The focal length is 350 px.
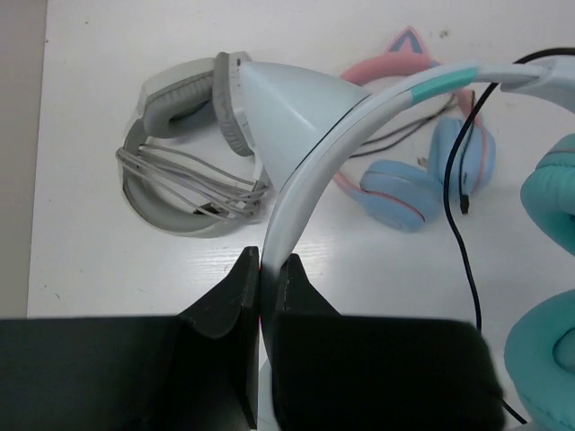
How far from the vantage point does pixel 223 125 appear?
0.372 metres

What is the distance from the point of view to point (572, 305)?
0.536 feet

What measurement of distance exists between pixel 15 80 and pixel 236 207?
37.9cm

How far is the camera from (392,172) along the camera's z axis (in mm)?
349

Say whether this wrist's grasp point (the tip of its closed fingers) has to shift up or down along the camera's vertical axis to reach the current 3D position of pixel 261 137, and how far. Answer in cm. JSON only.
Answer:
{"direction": "up", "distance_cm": 4.8}

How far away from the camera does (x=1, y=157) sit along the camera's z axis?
459 millimetres

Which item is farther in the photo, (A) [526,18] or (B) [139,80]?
(B) [139,80]

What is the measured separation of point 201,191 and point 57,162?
0.787 ft

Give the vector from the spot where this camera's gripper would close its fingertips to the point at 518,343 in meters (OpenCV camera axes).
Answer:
(0.119, 0.044, 0.021)

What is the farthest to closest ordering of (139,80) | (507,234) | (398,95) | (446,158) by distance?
1. (139,80)
2. (507,234)
3. (446,158)
4. (398,95)

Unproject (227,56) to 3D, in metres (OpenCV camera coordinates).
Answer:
(-0.066, -0.181, 0.391)

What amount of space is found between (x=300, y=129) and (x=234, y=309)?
6.8cm

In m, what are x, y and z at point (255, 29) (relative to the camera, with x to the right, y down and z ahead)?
(-0.043, -0.257, 0.476)

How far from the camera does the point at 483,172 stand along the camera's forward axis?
1.113ft

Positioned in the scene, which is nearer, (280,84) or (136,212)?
(280,84)

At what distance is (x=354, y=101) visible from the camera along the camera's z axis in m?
0.125

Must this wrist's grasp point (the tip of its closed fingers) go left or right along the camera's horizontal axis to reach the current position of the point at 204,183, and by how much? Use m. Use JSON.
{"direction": "left", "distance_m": 0.098}

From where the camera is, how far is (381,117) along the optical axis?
4.62 inches

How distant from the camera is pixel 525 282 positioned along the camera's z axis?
0.381 m

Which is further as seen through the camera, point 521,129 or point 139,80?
point 139,80

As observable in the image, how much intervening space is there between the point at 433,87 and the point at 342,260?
317mm

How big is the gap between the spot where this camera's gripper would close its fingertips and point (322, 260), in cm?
27.9

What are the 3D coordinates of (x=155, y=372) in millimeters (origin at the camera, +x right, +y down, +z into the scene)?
(-13, 16, 36)

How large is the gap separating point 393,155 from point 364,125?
0.325 m

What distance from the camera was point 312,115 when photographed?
12.3cm

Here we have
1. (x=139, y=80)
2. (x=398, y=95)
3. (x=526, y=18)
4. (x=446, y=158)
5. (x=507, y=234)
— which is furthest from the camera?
(x=139, y=80)

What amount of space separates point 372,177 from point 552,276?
22.5cm
